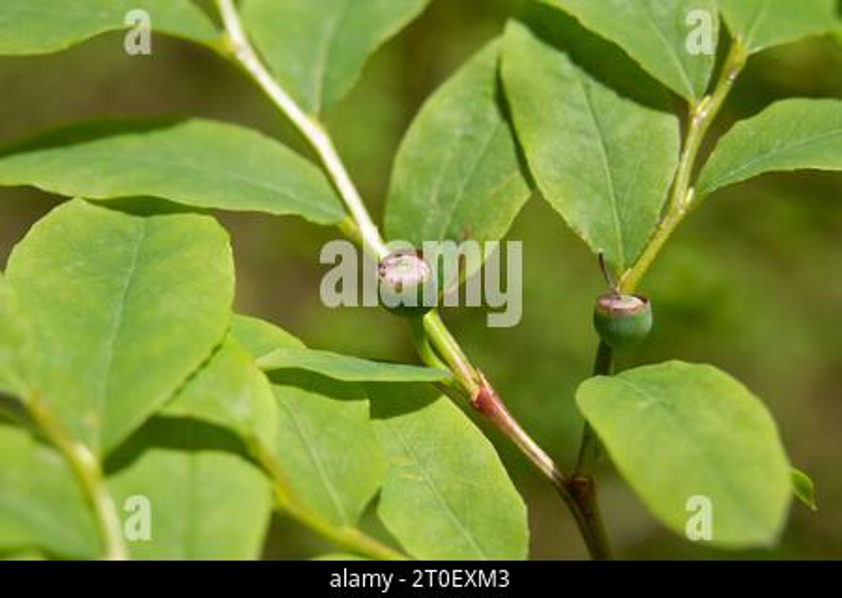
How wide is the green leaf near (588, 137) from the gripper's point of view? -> 0.6 inches.
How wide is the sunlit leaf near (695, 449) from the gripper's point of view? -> 0.6 inches.
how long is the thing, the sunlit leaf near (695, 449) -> 0.9 inches.
